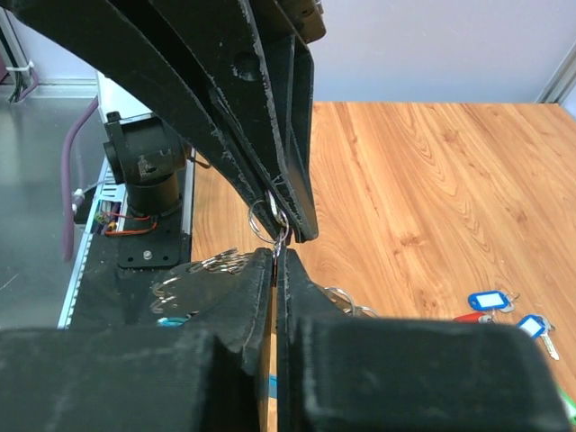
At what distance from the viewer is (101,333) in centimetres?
3.4

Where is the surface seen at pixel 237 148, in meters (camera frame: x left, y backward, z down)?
(0.017, -0.129, -0.022)

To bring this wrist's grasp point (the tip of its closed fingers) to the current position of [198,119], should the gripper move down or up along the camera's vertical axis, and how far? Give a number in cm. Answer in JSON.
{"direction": "up", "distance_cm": 4.7}

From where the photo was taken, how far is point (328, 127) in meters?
0.66

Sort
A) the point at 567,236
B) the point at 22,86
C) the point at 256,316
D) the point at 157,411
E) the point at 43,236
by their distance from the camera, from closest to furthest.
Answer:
1. the point at 157,411
2. the point at 256,316
3. the point at 43,236
4. the point at 567,236
5. the point at 22,86

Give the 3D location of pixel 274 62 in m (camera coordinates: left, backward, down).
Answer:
(0.005, -0.143, -0.057)

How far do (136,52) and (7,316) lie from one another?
0.41 meters

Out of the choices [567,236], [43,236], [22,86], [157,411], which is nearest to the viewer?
[157,411]

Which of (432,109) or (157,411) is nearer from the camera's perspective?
(157,411)

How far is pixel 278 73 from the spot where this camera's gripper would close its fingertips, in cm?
7.1

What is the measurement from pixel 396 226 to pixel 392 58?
360 millimetres

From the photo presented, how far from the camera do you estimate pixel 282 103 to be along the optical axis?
142 mm

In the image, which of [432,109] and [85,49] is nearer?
[85,49]

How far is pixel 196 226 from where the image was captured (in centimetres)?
49.5

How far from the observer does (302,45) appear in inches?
6.03

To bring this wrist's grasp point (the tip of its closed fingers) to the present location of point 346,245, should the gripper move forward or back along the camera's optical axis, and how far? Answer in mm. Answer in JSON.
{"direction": "forward", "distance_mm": 348}

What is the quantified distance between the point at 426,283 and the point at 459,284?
4.2cm

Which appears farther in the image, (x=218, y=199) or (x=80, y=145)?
(x=80, y=145)

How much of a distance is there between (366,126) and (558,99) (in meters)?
0.45

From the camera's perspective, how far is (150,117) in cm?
38.5

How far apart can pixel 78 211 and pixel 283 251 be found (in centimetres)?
44.1

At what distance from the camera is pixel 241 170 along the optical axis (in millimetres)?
133

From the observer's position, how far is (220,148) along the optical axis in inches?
5.02

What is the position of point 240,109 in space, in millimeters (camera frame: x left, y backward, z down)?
(14, -117, -32)

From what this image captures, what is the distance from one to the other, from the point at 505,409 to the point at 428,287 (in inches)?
18.41

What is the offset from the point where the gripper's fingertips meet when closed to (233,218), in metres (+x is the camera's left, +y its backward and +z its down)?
(0.061, -0.359, -0.014)

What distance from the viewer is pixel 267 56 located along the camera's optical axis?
14.4 cm
